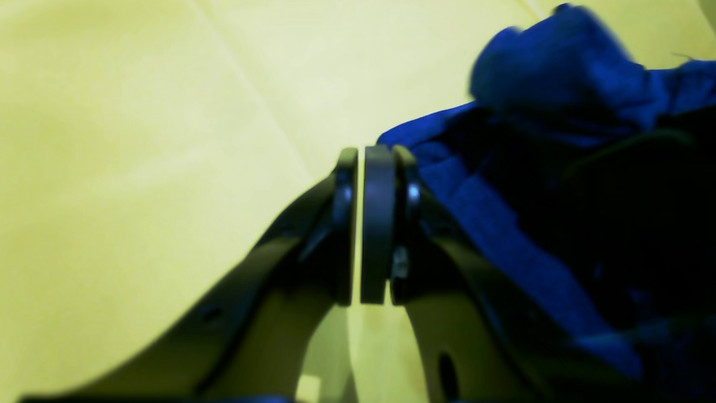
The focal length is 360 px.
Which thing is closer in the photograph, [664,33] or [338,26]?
[338,26]

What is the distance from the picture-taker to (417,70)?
0.236 metres

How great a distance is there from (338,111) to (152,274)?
125 mm

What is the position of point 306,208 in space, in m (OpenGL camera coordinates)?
(-0.013, -0.002, -0.093)

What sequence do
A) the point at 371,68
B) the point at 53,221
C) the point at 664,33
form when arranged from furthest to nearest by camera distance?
the point at 664,33
the point at 371,68
the point at 53,221

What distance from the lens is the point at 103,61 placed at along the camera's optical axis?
19.0 cm

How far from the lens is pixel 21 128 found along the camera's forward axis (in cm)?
17.1

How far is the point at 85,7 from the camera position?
198mm

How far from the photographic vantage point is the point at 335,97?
0.705 feet

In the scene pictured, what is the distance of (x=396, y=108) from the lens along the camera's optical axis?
222 mm

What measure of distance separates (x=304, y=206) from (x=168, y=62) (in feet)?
0.511

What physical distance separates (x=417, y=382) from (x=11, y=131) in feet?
0.719

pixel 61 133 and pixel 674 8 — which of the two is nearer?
pixel 61 133

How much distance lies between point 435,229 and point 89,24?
218 mm

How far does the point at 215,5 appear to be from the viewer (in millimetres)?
217

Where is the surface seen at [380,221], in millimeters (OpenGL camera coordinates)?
(6, -5, -95)

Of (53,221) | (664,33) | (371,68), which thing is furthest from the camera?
(664,33)

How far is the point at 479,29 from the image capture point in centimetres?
26.3

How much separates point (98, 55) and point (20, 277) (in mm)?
112

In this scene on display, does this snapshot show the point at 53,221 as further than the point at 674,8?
No

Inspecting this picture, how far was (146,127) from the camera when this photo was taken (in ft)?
0.604

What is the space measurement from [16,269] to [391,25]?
23.7 cm

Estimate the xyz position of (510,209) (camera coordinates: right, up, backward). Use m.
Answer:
(0.086, -0.004, -0.200)
